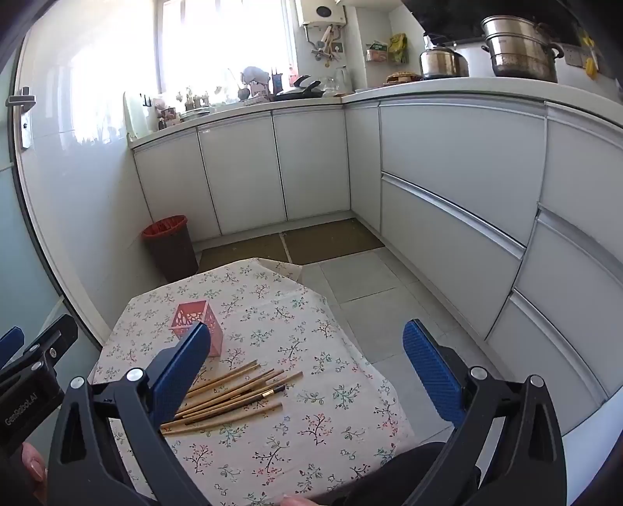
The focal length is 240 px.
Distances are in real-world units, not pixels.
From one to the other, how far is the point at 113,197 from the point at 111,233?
171mm

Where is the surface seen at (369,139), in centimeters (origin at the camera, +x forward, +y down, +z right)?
(98.4, -54.1, 28.6)

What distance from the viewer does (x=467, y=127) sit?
0.449 m

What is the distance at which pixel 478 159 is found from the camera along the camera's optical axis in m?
0.453

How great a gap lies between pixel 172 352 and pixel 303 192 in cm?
132.1

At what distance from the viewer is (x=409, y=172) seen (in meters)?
0.775

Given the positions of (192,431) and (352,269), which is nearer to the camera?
(192,431)

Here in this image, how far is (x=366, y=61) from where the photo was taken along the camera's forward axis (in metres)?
1.160

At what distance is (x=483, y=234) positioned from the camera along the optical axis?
506mm

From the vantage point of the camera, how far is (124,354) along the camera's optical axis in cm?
43.3

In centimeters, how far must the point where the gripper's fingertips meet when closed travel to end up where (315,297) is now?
45.1

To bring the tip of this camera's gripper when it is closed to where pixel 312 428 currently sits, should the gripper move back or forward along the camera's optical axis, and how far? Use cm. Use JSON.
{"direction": "forward", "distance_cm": 17.2}

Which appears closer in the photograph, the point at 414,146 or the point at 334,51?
the point at 414,146

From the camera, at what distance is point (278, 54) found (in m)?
1.342

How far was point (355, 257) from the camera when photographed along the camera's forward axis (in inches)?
45.64

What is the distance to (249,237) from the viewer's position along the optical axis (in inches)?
56.17

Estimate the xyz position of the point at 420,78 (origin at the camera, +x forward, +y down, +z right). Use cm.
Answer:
(97.0, -101.4, 64.5)

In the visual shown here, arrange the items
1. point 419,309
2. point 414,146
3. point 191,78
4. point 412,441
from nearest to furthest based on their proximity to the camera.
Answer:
point 412,441, point 414,146, point 419,309, point 191,78

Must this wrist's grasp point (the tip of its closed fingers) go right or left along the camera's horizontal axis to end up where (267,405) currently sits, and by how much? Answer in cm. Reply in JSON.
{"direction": "left", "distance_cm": 6.7}

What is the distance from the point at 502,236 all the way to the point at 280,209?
114.2 cm

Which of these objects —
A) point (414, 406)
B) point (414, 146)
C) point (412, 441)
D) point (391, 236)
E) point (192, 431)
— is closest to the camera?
point (412, 441)

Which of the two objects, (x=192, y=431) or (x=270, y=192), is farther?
(x=270, y=192)

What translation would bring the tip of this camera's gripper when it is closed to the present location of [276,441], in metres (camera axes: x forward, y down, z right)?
(0.157, 0.246, -0.049)

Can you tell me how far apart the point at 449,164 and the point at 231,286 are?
2.326ft

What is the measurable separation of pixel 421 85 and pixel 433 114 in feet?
0.317

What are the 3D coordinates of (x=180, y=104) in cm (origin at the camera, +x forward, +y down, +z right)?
(132.9, -112.8, -93.6)

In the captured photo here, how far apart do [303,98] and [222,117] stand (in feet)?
1.531
